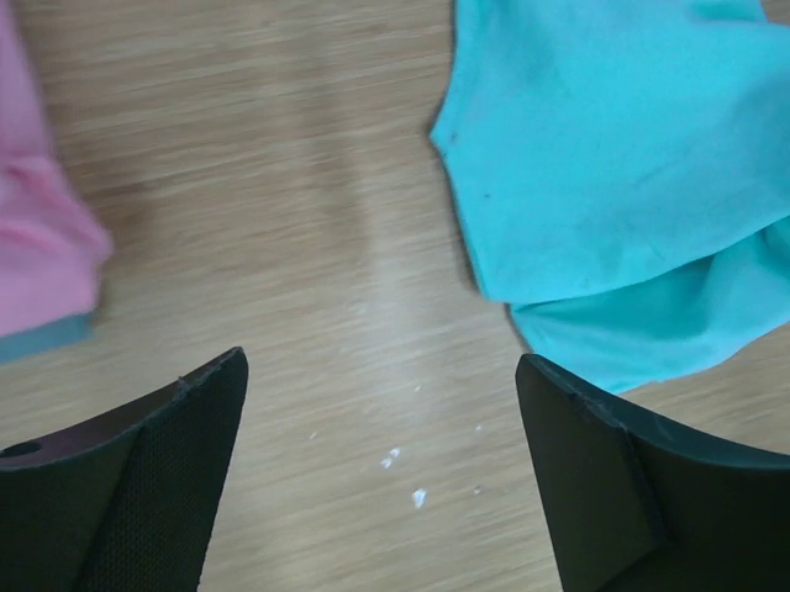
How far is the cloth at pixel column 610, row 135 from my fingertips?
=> About 10.2 in.
